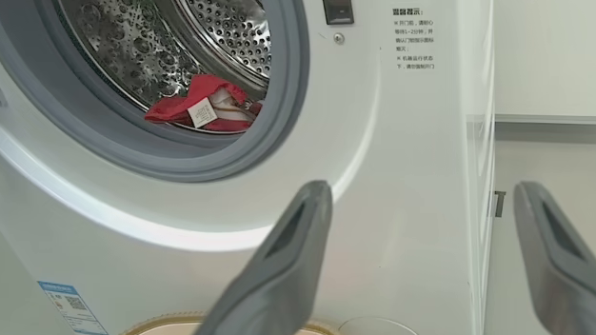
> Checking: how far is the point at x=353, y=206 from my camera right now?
It's about 414 millimetres away.
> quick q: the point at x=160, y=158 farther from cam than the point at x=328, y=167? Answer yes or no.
yes
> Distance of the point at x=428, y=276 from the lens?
It's roughly 431 millimetres from the lens.
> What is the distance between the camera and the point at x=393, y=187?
I'd say 387 millimetres.
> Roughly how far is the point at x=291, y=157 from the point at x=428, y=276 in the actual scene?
I get 169 millimetres.
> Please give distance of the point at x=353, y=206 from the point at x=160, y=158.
Somewhere around 202 millimetres.
